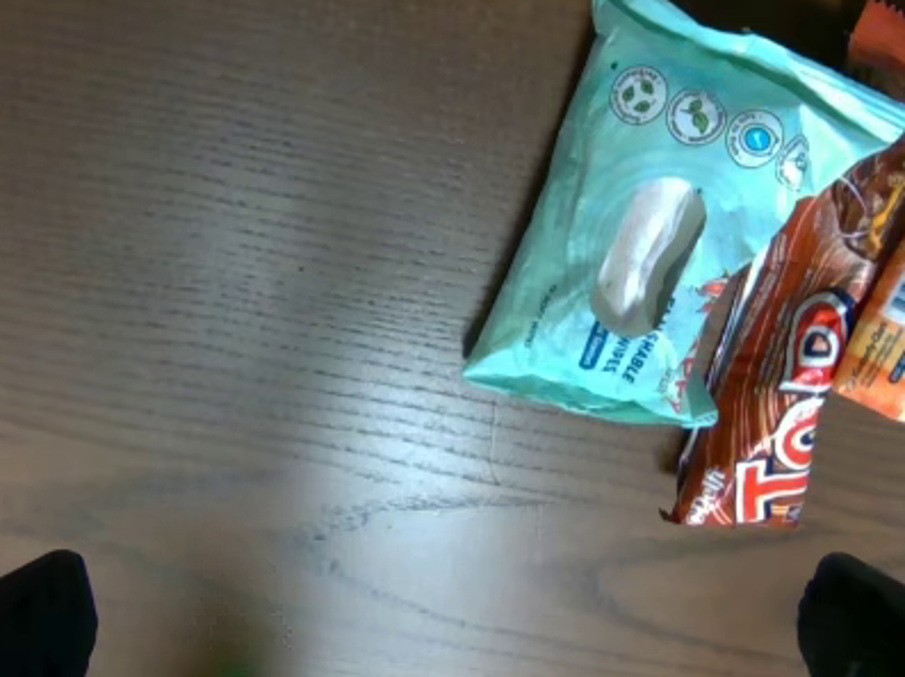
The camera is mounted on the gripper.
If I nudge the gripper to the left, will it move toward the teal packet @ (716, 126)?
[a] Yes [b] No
b
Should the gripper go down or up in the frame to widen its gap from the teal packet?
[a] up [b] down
b
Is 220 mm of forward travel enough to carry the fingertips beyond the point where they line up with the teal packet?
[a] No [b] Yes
b
